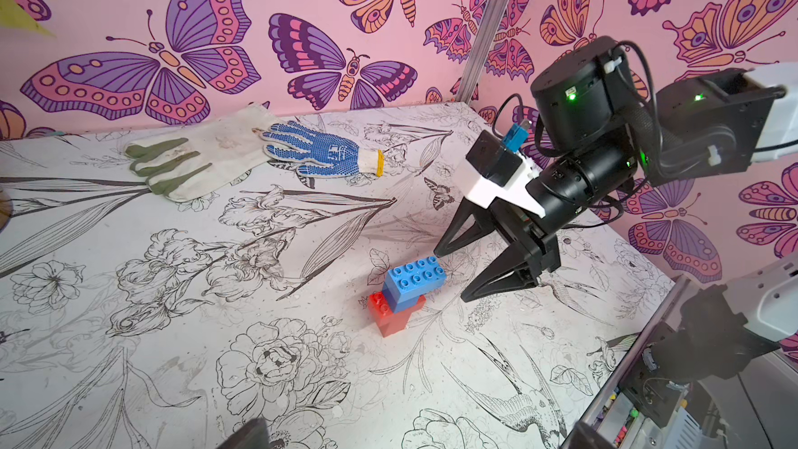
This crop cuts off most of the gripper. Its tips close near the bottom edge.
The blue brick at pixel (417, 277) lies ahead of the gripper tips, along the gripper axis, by 23 cm.
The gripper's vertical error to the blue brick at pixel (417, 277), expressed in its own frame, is 8 cm down.
